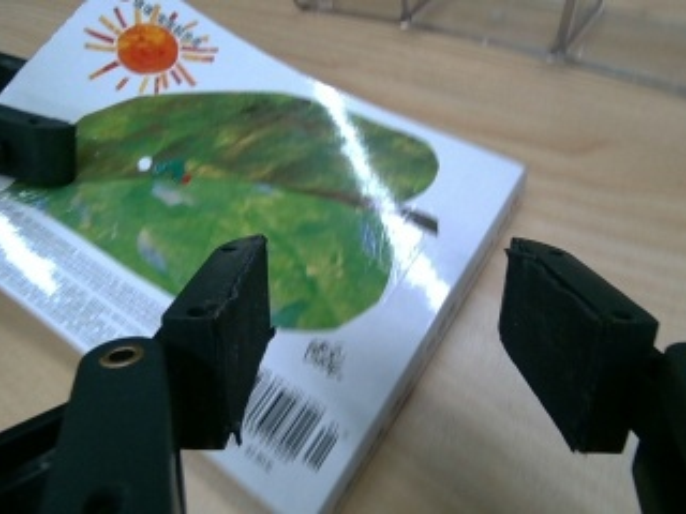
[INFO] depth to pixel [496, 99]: 8.0 inches
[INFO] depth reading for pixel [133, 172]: 6.7 inches
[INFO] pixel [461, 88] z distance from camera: 8.3 inches
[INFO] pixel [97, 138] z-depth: 6.9 inches
